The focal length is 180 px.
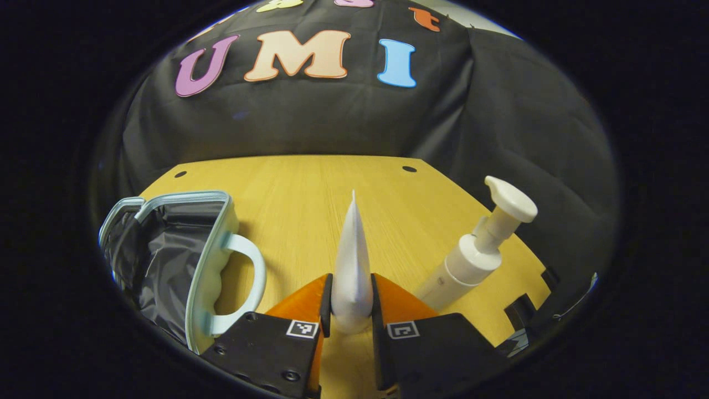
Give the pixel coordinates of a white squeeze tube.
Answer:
(353,244)

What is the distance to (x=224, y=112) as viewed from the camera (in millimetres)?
445

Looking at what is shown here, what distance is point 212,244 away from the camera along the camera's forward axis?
6.13 inches

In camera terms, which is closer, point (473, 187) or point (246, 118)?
point (246, 118)

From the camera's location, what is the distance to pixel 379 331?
65mm

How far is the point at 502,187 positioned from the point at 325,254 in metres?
0.245

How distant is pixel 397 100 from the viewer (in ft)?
1.958

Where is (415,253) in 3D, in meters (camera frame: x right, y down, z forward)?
(0.104, 0.099, 0.277)

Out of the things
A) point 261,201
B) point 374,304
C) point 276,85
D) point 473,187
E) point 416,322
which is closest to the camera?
point 416,322

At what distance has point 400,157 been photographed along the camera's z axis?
78.2 centimetres

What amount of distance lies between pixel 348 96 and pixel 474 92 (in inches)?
25.73

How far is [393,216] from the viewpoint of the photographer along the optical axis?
0.369 m

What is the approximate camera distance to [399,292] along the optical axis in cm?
10.4

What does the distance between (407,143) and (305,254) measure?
72.0 centimetres

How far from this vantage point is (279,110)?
52.4 cm

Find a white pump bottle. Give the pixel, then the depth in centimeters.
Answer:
[476, 255], 11.2 centimeters

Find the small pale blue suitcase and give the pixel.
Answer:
(205, 260)

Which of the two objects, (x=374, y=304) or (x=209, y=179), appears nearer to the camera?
(x=374, y=304)

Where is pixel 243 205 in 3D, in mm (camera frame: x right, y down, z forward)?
(-241, 8, 338)

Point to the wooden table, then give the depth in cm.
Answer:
(310,182), 46.2 cm

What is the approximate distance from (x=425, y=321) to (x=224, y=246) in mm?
241
